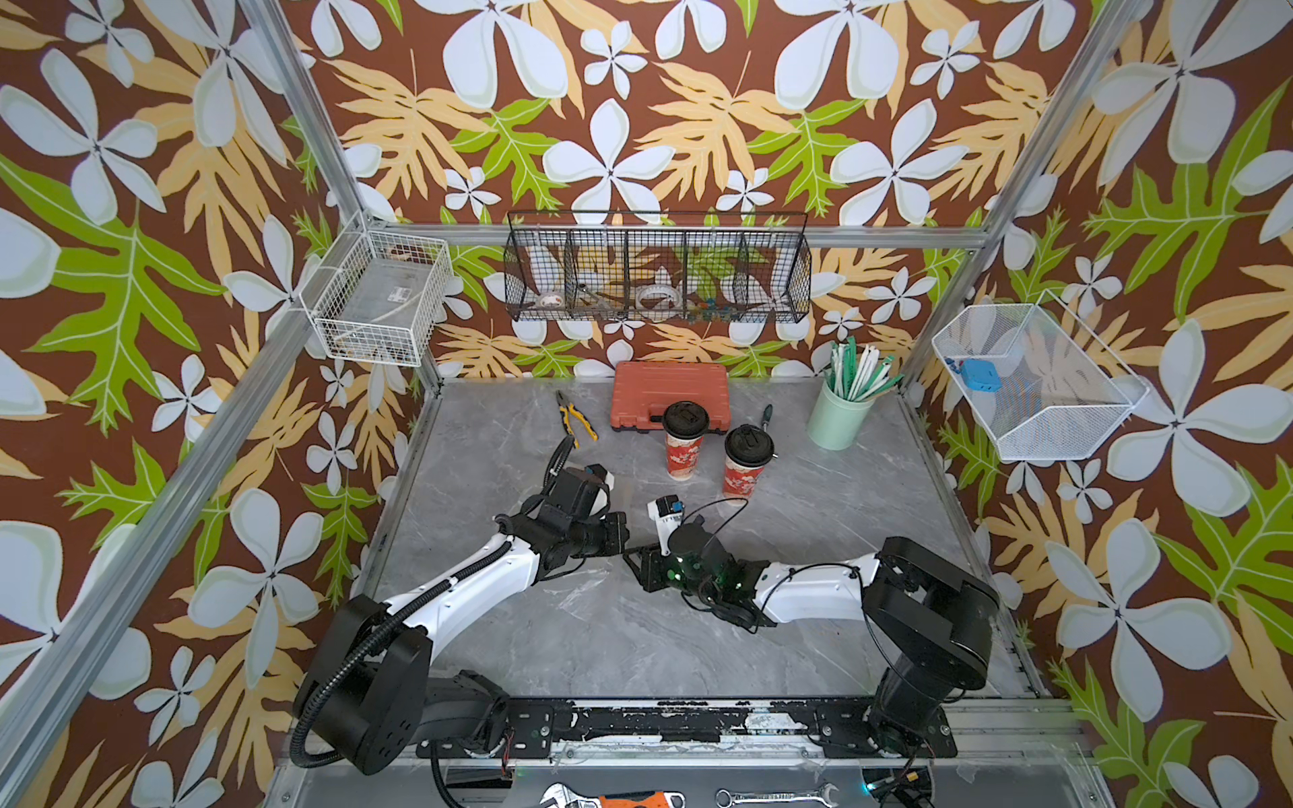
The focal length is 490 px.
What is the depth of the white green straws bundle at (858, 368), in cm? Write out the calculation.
Real span ≈ 12.7 cm
Edge pixels: (826, 368), (890, 368)
Span in the image = 890 − 826 = 64 px
Depth = focal length × real span / span in the image = 490 × 12.7 / 64 = 97.2 cm
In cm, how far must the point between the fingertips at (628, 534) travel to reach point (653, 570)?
11.5
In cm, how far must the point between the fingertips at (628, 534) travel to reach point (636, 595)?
11.9
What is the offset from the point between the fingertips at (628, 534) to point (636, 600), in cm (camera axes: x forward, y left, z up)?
2.1, -1.3, -12.2
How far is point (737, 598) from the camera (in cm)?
65.6
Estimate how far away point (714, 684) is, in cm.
80.2
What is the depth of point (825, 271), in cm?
103.1
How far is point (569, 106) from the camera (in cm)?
79.4
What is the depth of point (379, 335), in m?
0.787
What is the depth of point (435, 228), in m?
0.959
